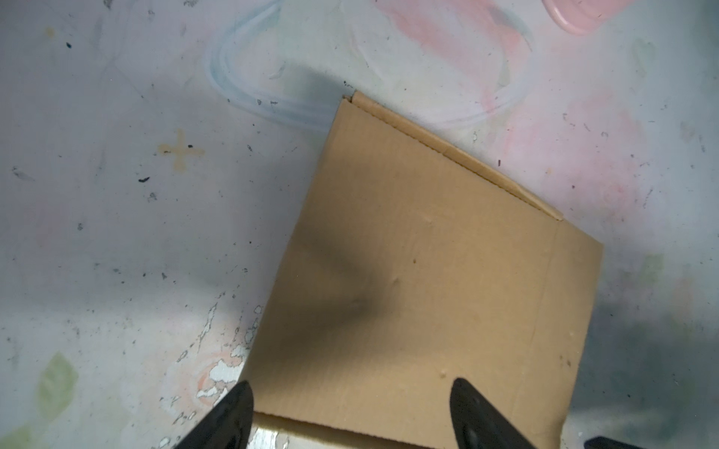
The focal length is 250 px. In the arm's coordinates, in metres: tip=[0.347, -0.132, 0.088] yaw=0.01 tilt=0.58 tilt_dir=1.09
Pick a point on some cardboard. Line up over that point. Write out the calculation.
Cardboard: at (435, 283)
Going straight down, the gripper lands at: (330, 363)
Offset right in the picture: about 0.059 m
Offset up in the picture: about 0.032 m
Picture right, in the arm's axes = (cos(yaw), sin(yaw)) = (cos(0.01), sin(0.01)) = (1.000, 0.010)
Picture up, in the arm's axes = (-sin(yaw), cos(yaw)) = (-0.010, 1.000)
Move = offset right * picture right + offset up * picture up = 0.059 * (1.000, 0.010) + 0.032 * (-0.010, 1.000) = (0.059, 0.033) m
New position = tip + move = (0.347, -0.132) + (0.059, 0.033) = (0.406, -0.099) m
Length of the move = sqrt(0.059^2 + 0.033^2) = 0.068 m
Lined up before the move (within 0.02 m)? 0.068 >= 0.02, so no
